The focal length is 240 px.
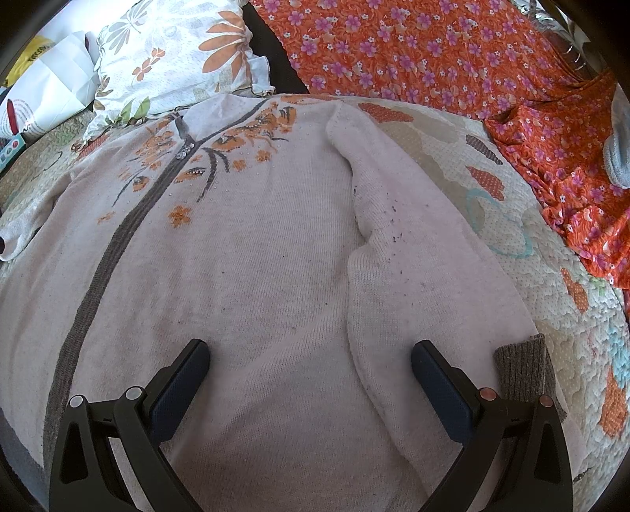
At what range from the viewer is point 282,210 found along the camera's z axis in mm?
144

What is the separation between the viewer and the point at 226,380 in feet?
0.283

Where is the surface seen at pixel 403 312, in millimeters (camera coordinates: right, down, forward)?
(42, 19, 103)

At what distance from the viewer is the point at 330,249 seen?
0.418 ft

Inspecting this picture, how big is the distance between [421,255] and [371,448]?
0.098m

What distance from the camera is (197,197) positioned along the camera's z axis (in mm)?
146

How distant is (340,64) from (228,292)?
0.489 metres

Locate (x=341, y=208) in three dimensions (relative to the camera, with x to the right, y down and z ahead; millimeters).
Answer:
(19, -39, 148)

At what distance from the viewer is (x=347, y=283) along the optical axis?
11.4cm

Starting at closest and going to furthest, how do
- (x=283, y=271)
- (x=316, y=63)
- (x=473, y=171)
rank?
1. (x=283, y=271)
2. (x=473, y=171)
3. (x=316, y=63)

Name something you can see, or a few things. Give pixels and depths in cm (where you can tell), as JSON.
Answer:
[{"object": "quilt", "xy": [512, 221], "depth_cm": 18.9}, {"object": "floral pillow", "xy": [177, 59]}, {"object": "sleeve", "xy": [398, 252], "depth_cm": 12.0}, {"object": "orange flowered cloth", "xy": [453, 59]}, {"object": "cardigan", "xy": [252, 252], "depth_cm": 12.4}, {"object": "grey zip band", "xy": [118, 244]}]

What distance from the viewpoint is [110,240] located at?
124mm

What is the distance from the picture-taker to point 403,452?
2.79 inches

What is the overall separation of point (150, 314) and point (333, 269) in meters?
0.095

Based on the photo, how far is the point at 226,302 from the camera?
0.107 m

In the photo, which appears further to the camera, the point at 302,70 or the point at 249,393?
the point at 302,70

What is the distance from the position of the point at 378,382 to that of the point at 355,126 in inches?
9.09

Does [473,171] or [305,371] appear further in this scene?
[473,171]
